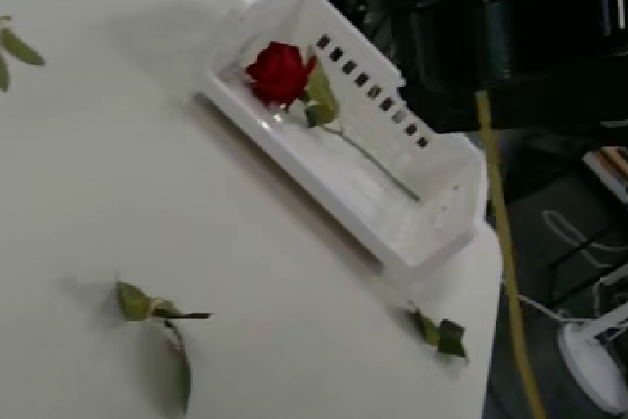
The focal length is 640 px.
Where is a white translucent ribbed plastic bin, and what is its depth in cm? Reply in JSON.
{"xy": [448, 182], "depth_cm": 89.4}
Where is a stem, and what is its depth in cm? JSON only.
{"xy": [334, 131], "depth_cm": 88.7}
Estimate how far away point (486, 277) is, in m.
0.942
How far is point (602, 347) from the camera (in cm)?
296.8
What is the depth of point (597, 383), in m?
2.706
